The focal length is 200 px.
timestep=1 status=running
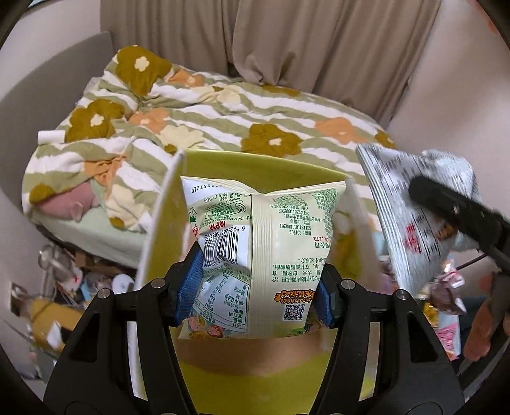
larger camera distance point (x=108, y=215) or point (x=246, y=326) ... point (x=108, y=215)
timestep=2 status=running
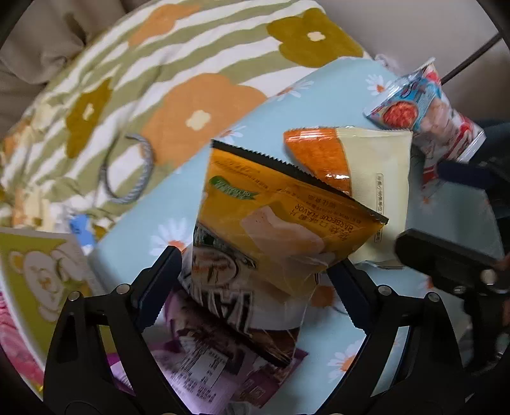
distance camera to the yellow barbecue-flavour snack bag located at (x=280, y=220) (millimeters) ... 82
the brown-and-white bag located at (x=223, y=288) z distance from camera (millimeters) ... 88
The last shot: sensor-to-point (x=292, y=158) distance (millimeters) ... 167
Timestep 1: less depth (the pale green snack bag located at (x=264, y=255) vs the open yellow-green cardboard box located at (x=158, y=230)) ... pale green snack bag
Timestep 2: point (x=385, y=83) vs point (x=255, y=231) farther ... point (x=385, y=83)
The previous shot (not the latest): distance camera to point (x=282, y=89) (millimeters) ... 1050
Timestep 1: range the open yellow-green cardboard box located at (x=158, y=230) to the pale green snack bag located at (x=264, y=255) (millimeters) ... 143
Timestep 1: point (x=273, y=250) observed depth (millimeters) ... 78
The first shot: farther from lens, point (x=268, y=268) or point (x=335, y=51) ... point (x=335, y=51)
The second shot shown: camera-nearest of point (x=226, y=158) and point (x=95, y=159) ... point (x=226, y=158)
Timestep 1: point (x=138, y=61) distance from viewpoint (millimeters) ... 645
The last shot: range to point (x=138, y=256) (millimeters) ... 152
